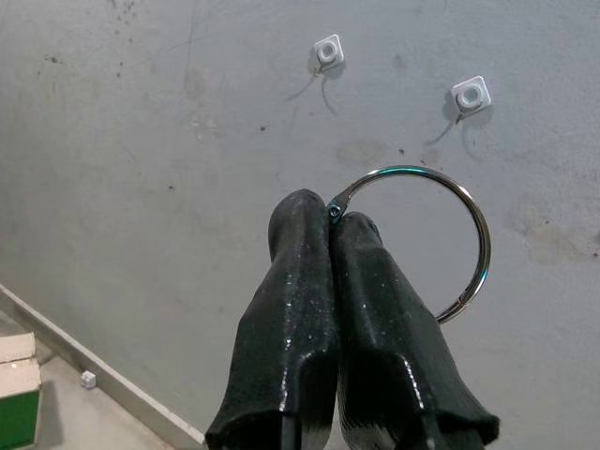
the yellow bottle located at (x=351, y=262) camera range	no yellow bottle in view
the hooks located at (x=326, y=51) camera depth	569 millimeters
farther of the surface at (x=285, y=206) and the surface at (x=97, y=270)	the surface at (x=97, y=270)
